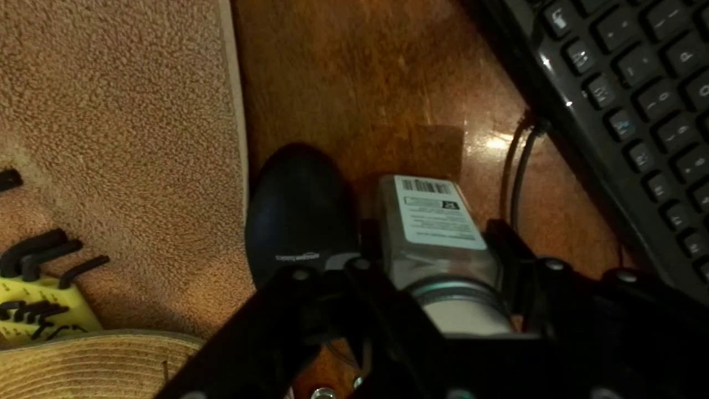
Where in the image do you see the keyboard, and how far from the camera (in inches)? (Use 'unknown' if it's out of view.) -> (625,106), 7.3 inches
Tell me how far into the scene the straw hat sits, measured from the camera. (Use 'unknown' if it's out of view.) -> 9.0 inches
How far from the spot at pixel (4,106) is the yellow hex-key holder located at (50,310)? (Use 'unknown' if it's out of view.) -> 4.4 inches
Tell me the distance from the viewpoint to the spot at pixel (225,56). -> 7.7 inches
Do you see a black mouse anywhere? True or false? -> true
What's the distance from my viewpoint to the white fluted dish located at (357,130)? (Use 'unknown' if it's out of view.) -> unknown
